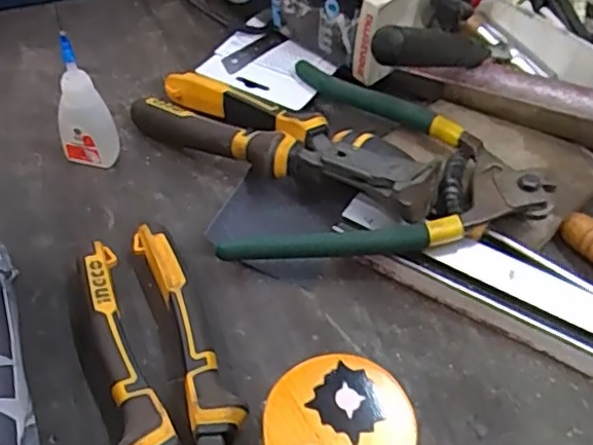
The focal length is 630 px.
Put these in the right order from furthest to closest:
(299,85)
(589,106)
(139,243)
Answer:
(299,85), (589,106), (139,243)

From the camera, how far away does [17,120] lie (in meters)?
0.435

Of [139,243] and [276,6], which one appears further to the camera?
[276,6]

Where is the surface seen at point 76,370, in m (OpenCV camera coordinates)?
(-0.112, 0.075, 0.320)

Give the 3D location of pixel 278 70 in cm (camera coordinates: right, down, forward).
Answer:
(-1.3, -11.0, 46.1)

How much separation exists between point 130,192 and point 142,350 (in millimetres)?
115

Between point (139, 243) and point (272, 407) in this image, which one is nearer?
point (272, 407)

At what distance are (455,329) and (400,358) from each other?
0.037 m

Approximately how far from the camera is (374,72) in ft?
1.467

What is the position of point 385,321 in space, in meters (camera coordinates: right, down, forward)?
(0.049, 0.054, 0.346)

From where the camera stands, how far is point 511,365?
33.3cm

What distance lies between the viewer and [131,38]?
493 millimetres

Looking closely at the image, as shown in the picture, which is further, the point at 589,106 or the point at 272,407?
the point at 589,106

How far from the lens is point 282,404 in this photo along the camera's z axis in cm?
23.0

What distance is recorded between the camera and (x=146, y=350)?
0.325m

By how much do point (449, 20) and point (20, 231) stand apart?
34.8 cm

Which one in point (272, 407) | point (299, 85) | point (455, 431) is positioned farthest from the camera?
point (299, 85)

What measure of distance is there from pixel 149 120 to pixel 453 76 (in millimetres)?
209

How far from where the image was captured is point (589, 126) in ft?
1.392

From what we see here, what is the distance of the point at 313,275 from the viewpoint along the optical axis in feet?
1.194

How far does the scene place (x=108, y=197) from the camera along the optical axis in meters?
0.392

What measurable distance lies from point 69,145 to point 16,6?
21.3 centimetres

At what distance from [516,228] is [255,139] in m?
0.162
